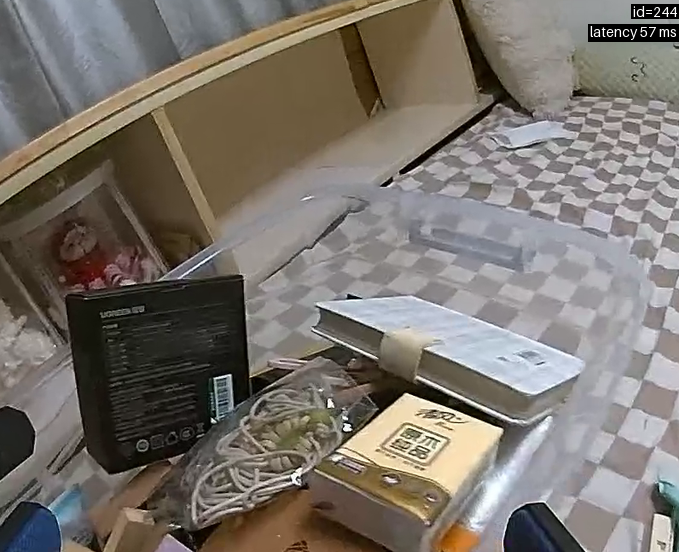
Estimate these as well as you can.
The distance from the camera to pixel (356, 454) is 20 cm.
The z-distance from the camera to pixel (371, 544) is 19 cm.
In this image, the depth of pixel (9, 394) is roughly 51 cm.
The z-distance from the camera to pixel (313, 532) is 20 cm.
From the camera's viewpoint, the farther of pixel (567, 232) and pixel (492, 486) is pixel (567, 232).
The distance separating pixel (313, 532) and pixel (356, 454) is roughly 4 cm.
